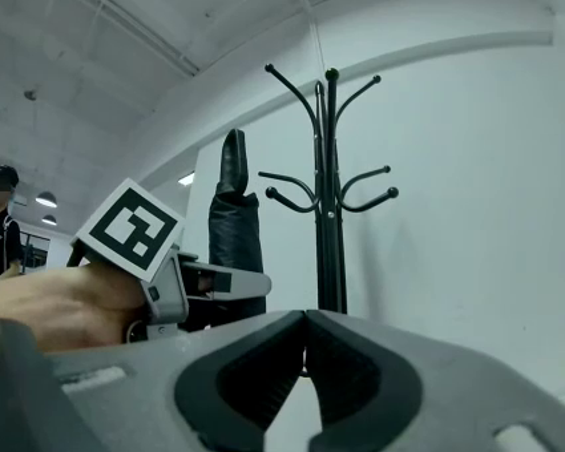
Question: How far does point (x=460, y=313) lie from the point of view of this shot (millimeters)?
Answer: Around 438 millimetres

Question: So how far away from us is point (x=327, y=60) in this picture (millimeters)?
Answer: Around 929 millimetres

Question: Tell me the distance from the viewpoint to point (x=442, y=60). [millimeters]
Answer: Around 590 millimetres

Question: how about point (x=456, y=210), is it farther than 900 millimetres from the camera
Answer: No

